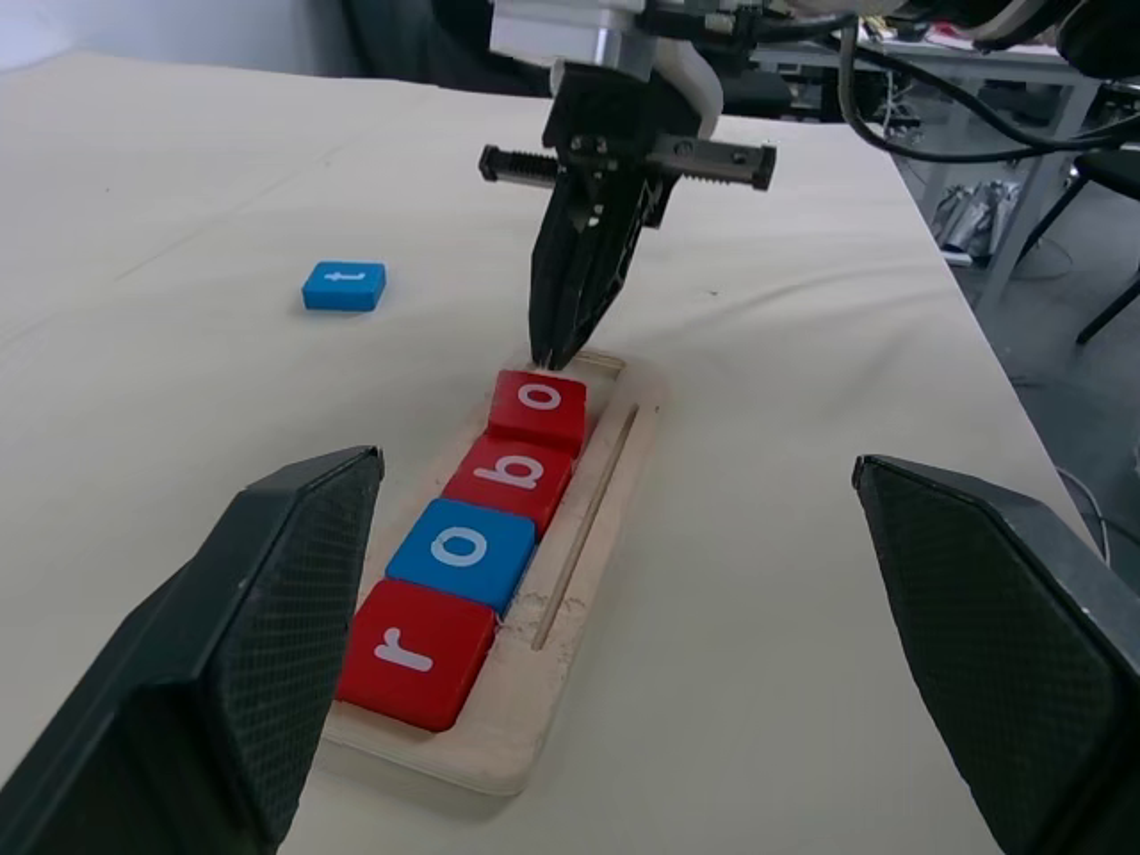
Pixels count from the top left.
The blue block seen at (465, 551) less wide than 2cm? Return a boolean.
false
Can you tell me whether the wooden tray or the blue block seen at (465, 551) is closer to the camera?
wooden tray
